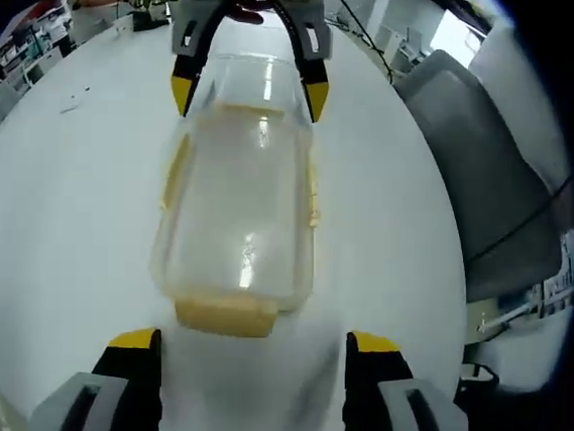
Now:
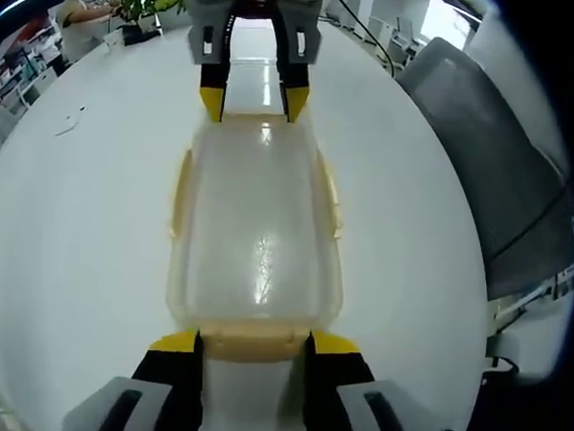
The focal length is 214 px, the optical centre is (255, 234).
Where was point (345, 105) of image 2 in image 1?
[338, 105]
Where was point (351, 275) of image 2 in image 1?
[327, 259]
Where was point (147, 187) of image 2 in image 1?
[144, 165]
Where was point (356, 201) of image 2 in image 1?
[338, 193]
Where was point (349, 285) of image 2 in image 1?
[324, 268]
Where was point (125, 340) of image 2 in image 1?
[109, 306]
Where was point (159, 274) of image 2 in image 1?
[147, 244]
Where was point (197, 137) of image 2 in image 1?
[194, 123]
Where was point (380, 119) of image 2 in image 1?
[372, 121]
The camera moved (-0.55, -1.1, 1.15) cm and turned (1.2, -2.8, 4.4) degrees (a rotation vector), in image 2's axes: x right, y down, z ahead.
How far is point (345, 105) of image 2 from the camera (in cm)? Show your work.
In image 1: (338, 105)
Lens distortion: too large to triangulate
Estimated depth ≈ 21.2 cm
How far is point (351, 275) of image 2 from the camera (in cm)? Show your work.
In image 1: (327, 259)
Lens distortion: too large to triangulate
Estimated depth ≈ 13.8 cm
